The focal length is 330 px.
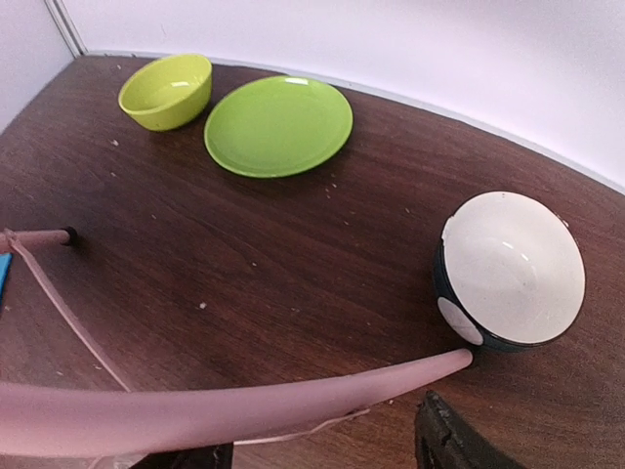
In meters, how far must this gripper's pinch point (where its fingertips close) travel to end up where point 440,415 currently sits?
0.037

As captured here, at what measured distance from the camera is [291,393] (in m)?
0.080

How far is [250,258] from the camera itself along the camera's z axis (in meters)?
0.268

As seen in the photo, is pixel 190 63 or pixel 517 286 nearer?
pixel 517 286

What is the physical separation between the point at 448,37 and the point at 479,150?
0.125 metres

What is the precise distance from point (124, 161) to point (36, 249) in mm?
147

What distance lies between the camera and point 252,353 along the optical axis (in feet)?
0.754

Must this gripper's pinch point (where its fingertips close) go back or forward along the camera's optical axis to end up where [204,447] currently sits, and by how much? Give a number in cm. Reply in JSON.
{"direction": "back", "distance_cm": 2.5}

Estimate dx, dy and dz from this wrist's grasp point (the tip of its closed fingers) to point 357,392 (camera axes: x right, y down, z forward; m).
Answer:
(0.011, -0.003, 0.005)

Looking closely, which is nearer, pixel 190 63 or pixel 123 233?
pixel 123 233

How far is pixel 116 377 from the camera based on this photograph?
219 millimetres

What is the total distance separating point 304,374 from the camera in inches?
8.71

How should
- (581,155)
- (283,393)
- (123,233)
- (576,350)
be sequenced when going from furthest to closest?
1. (581,155)
2. (123,233)
3. (576,350)
4. (283,393)

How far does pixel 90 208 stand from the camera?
0.992ft

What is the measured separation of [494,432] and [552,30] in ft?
1.165

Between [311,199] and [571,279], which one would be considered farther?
[311,199]

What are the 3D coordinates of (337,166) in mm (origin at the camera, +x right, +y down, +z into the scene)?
(19, -62, 309)

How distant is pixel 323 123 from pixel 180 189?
0.158m

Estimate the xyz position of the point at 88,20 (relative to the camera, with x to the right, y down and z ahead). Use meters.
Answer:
(-0.457, -0.423, 0.456)

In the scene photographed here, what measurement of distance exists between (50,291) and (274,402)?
0.317m

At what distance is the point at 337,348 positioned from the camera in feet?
0.753

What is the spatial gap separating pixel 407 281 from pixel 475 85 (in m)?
0.237

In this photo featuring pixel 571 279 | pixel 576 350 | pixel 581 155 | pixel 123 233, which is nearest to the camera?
pixel 571 279

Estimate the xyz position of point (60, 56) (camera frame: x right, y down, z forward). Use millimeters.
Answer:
(-564, -385, 501)

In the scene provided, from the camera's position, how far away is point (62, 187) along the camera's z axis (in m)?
0.323

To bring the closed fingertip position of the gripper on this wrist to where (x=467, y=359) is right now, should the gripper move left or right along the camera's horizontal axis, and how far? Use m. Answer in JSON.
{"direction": "right", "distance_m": 0.097}

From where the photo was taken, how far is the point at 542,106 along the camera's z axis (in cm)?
29.2
